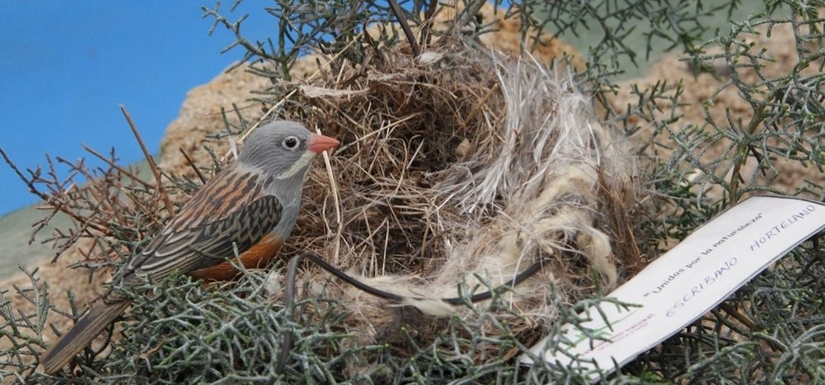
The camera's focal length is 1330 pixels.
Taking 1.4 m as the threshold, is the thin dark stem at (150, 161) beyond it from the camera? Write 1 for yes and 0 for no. 0
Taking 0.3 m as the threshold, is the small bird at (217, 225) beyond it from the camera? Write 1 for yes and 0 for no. 1
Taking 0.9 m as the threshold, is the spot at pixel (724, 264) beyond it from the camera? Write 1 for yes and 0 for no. 0
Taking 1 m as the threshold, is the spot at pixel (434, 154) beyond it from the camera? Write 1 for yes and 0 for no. 0
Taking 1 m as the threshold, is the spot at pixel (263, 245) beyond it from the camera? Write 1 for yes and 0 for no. 0
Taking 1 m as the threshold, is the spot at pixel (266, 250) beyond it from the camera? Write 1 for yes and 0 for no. 0
